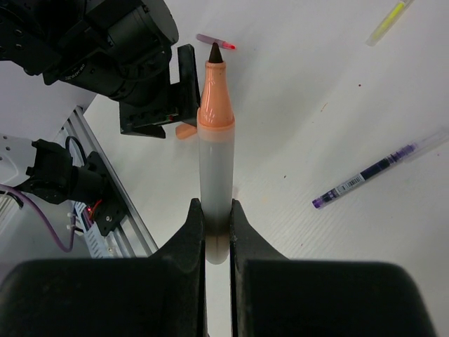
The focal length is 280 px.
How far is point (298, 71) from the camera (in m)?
0.371
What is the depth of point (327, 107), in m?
0.332
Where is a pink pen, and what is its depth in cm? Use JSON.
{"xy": [201, 38], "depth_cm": 50.2}
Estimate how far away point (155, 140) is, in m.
0.497
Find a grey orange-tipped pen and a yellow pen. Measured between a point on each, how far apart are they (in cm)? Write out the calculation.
Grey orange-tipped pen: at (215, 121), depth ≈ 9.4 cm
Yellow pen: at (393, 15), depth ≈ 31.8 cm
Offset in the image plane ≈ 26.0 cm
Depth offset = 31.8 - 9.4 = 22.4 cm
Distance = √(offset in the image plane² + depth offset²) = √(26.0² + 22.4²) = 34.3 cm
